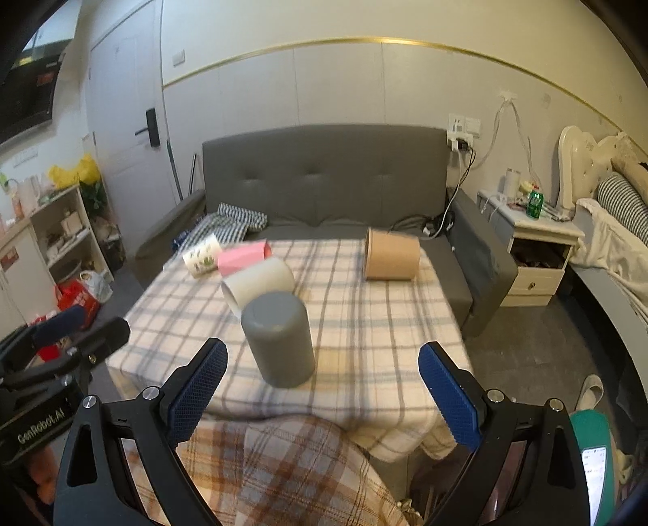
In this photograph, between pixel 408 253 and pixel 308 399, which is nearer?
pixel 308 399

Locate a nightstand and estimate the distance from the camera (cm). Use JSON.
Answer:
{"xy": [535, 251], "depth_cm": 100.1}

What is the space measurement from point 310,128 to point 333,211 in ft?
1.272

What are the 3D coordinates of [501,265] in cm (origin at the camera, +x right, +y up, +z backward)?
(49.5, 1.8, -56.7)

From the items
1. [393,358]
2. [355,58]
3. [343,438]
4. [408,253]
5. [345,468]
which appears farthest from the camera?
[355,58]

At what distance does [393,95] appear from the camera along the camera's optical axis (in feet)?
2.843

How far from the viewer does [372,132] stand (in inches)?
35.29

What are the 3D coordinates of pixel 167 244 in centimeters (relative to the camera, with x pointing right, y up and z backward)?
(-69.4, 12.2, -94.8)

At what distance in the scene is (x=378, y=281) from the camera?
0.434 metres

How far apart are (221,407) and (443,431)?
0.293m

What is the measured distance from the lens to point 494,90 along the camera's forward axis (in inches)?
28.33

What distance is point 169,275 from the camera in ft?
1.586

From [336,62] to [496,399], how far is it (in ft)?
4.024

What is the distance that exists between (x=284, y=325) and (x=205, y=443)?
14.5cm

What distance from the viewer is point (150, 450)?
0.130ft

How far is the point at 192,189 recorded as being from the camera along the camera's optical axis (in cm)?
124.3

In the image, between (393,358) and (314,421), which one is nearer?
(314,421)

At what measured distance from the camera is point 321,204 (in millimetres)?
1067
